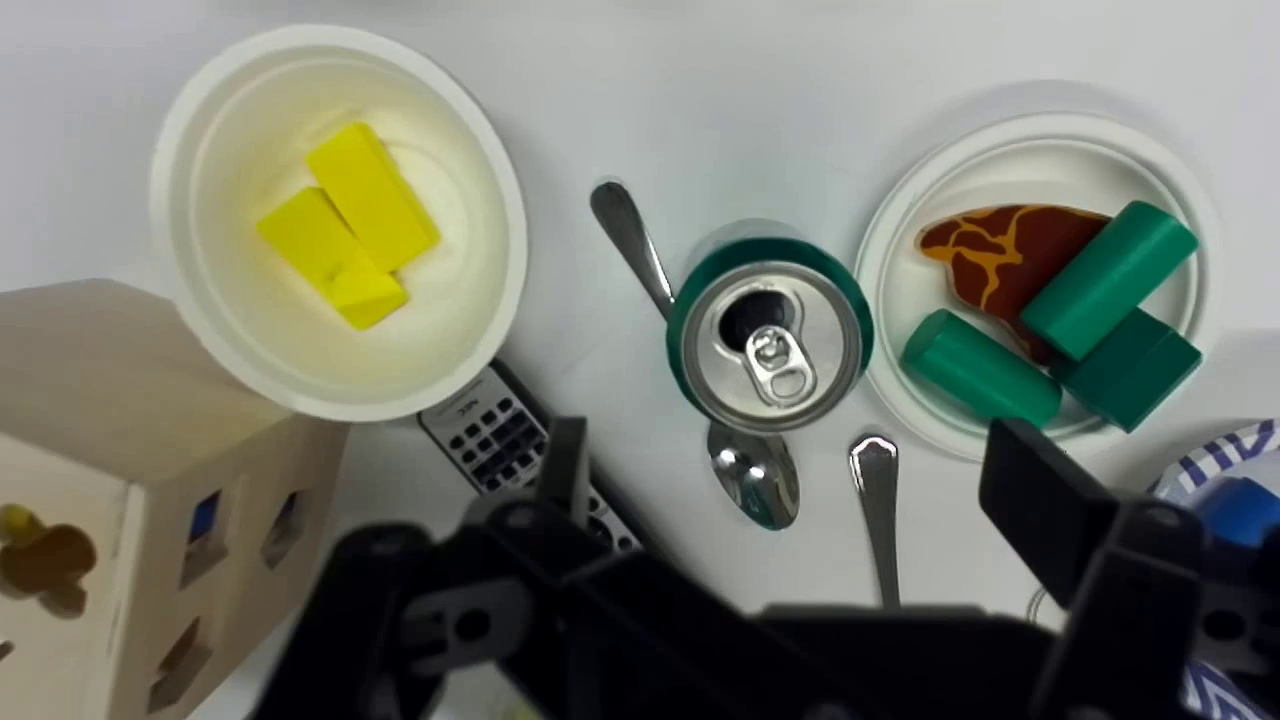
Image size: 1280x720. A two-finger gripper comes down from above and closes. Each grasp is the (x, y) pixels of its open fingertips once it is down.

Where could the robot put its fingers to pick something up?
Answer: [[646, 361], [889, 294]]

